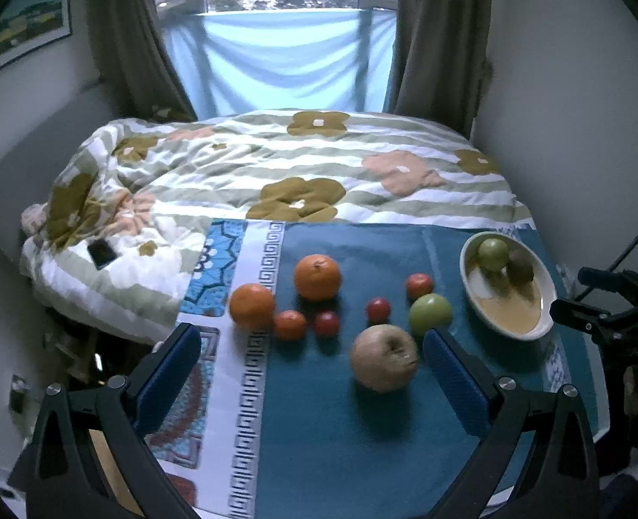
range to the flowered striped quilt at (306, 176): 82 centimetres
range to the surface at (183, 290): 56 centimetres
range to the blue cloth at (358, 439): 23 centimetres
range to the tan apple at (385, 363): 23 centimetres
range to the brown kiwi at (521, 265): 34 centimetres
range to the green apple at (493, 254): 34 centimetres
